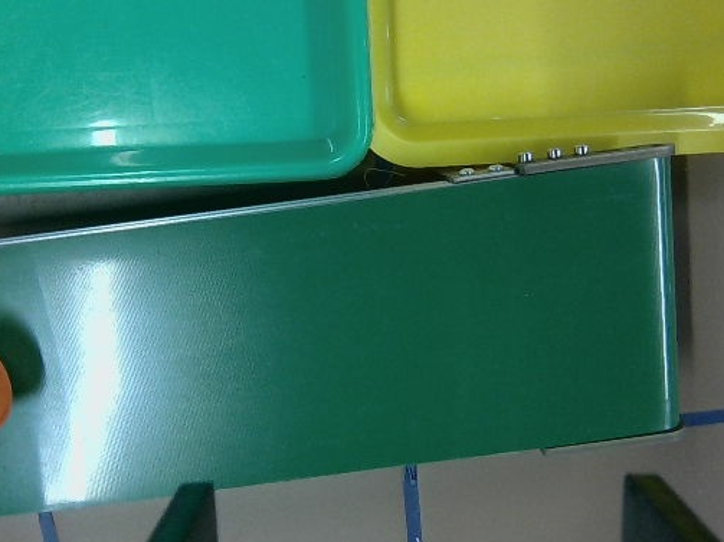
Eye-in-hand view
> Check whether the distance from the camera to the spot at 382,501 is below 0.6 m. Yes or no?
yes
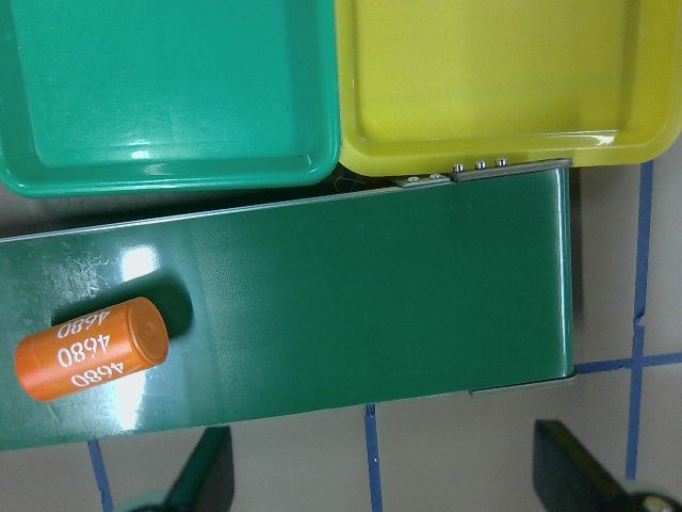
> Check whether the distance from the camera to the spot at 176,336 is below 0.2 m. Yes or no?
no
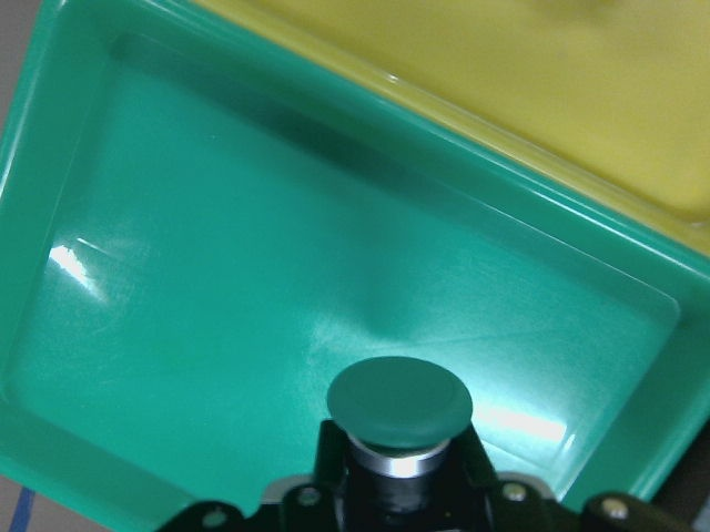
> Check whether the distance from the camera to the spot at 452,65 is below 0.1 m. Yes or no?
no
